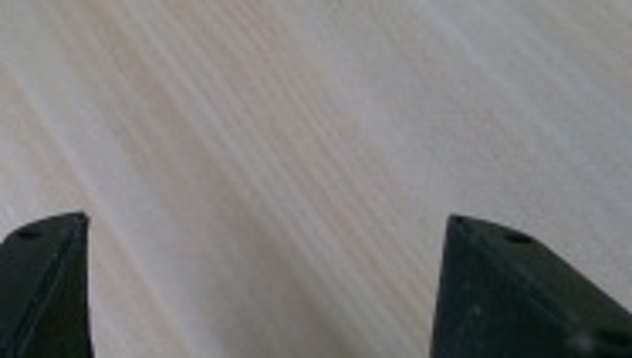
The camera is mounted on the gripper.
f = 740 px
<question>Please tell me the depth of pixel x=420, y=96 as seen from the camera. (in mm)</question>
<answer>162mm.</answer>
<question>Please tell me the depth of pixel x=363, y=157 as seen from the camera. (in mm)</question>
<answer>159mm.</answer>
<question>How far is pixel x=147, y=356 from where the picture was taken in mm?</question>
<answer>148mm.</answer>
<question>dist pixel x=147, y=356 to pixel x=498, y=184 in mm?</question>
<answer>80mm.</answer>
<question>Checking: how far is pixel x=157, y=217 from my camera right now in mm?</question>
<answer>156mm.</answer>
